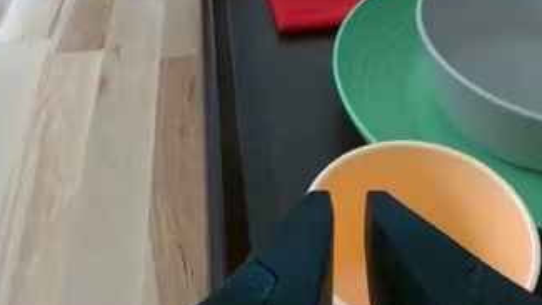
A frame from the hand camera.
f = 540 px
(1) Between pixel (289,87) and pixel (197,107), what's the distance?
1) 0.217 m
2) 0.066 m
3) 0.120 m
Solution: 2) 0.066 m
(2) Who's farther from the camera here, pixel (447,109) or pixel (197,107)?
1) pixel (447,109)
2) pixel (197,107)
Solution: 2) pixel (197,107)
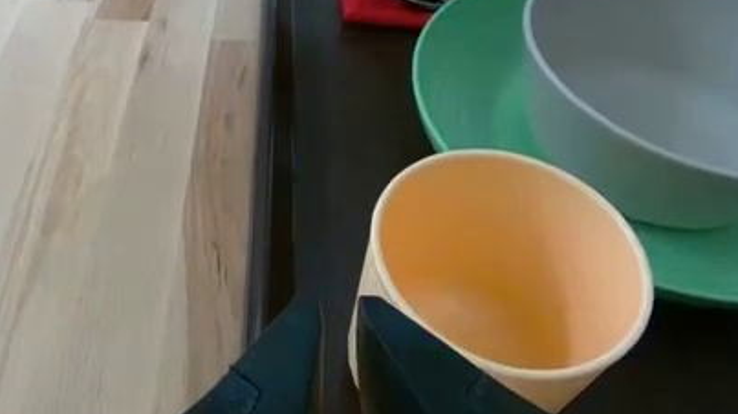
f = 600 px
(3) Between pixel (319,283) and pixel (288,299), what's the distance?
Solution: 0.018 m.
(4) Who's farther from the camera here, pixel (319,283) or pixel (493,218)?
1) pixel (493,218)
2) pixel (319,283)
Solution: 2) pixel (319,283)
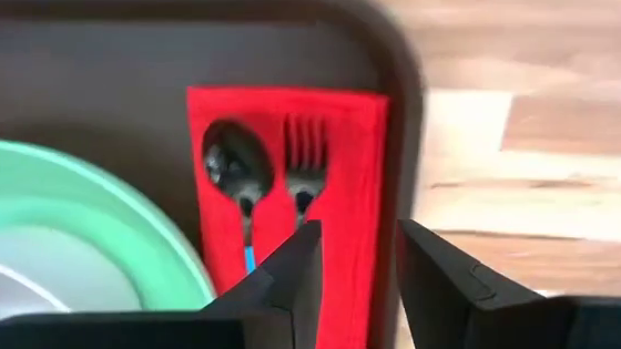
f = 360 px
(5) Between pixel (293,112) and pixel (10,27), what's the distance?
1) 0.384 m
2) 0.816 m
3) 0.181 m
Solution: 3) 0.181 m
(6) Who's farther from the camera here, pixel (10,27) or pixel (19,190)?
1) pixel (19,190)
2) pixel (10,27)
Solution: 1) pixel (19,190)
